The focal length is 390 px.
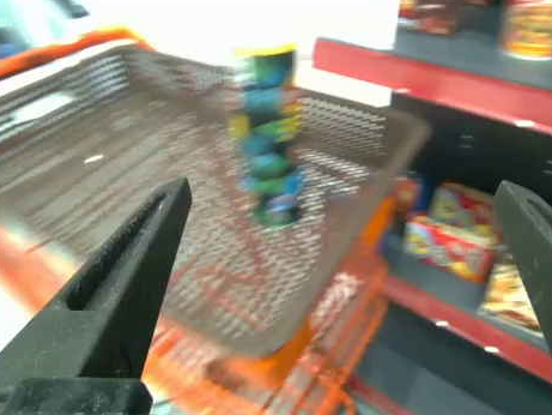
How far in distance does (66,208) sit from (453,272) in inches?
26.03

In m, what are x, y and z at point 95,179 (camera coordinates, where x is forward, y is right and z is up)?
(0.569, -0.248, 0.039)

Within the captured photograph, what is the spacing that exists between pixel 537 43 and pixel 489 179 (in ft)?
1.073

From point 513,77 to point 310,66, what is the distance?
0.872 ft

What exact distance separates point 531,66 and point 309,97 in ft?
0.904

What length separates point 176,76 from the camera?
63.1 centimetres

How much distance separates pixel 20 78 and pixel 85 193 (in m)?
0.169

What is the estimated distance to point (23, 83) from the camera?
1.793 feet

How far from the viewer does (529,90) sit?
41.9 cm

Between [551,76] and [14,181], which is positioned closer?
[551,76]

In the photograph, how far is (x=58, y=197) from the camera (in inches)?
21.69

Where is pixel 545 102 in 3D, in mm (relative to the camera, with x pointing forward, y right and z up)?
(411, 297, 116)

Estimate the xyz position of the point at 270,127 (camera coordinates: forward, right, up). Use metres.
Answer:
(0.380, -0.005, 0.076)

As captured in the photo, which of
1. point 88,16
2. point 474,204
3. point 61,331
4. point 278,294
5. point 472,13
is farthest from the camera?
point 88,16

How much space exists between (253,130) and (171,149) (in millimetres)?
251

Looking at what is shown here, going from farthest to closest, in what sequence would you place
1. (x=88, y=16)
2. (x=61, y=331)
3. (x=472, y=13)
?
(x=88, y=16), (x=472, y=13), (x=61, y=331)

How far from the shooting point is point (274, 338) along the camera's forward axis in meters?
0.326

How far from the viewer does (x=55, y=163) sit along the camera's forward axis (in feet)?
1.940

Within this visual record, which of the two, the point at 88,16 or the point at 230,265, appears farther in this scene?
the point at 88,16

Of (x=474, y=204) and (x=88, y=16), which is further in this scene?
(x=88, y=16)

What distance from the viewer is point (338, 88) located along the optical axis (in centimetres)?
55.8

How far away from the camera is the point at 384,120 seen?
0.493 metres

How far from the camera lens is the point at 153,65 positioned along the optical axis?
25.32 inches
